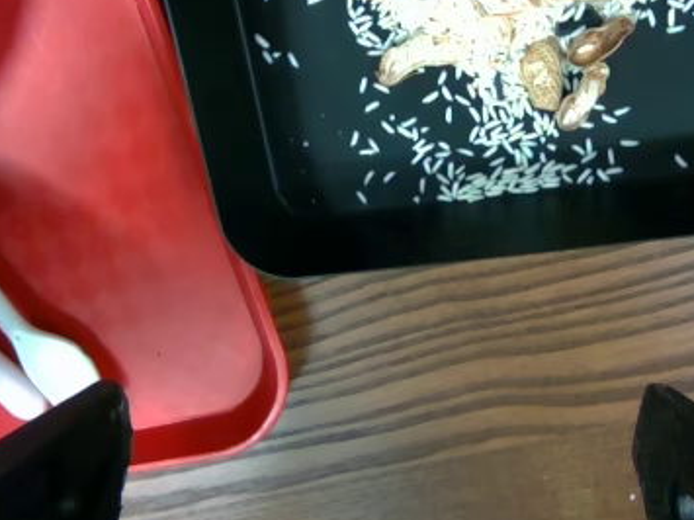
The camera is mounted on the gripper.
[request] Determine whether the white spoon seen at (59, 366) is within 7 in of the end-effector fingertips.
(A) Yes
(B) No
[reply] B
